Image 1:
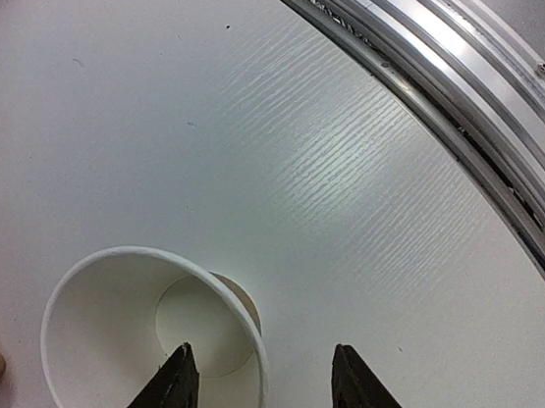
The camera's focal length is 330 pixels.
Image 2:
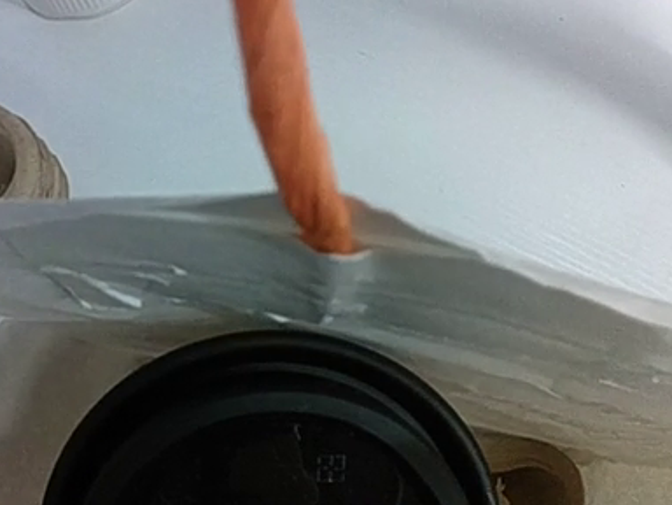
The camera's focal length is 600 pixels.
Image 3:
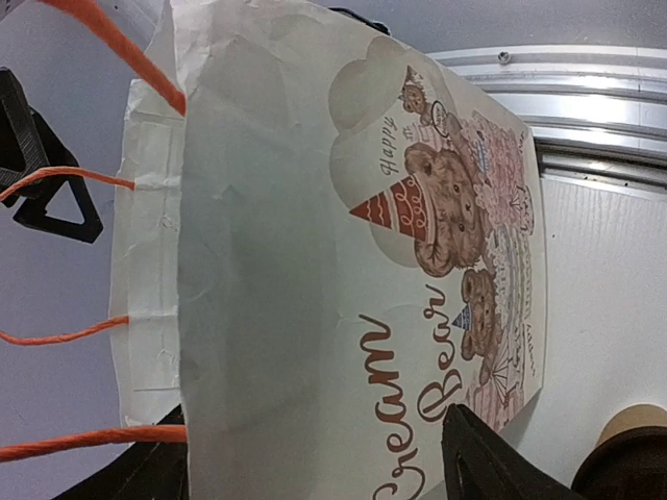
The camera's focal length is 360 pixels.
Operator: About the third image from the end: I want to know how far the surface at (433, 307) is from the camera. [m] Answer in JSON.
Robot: {"value_m": 0.18}
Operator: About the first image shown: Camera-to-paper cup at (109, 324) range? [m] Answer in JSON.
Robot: {"value_m": 0.13}
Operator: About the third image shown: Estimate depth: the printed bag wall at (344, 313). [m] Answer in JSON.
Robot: {"value_m": 0.11}
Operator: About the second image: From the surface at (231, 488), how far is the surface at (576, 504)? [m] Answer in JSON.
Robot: {"value_m": 0.21}
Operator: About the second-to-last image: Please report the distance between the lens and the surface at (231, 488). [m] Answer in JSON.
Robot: {"value_m": 0.09}
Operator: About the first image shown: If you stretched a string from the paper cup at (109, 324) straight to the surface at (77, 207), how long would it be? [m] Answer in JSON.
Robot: {"value_m": 0.11}
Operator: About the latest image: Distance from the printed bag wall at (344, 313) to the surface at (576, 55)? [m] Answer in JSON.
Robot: {"value_m": 0.29}
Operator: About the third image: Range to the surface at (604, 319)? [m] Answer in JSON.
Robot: {"value_m": 0.21}
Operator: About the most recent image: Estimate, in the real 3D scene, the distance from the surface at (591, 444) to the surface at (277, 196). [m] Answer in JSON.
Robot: {"value_m": 0.30}
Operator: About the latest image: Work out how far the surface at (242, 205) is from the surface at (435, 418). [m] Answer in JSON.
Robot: {"value_m": 0.12}
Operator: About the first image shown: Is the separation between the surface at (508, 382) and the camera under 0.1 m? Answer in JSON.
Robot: {"value": false}
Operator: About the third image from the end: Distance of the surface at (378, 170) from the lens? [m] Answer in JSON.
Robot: {"value_m": 0.19}
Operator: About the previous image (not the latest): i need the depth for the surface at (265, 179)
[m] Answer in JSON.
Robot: {"value_m": 0.33}
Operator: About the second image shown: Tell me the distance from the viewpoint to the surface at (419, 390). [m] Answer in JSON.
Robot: {"value_m": 0.10}
